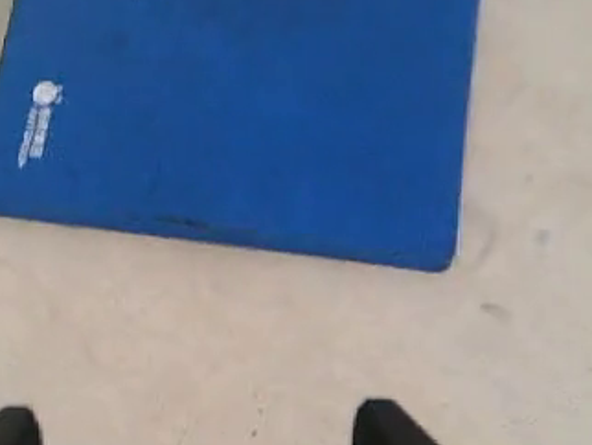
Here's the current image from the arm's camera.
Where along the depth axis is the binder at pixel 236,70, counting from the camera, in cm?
36.0
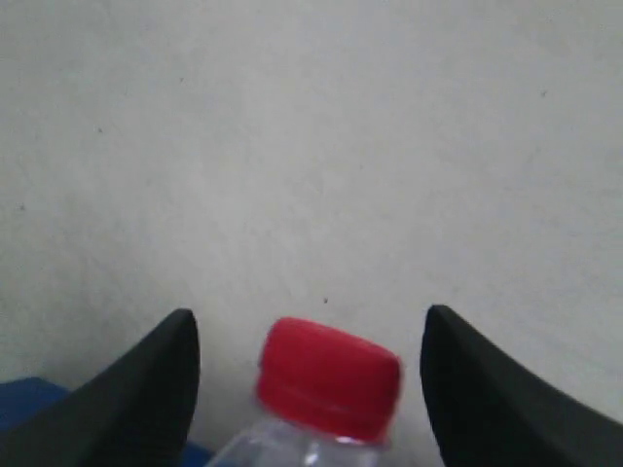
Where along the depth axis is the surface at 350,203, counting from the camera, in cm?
17.6
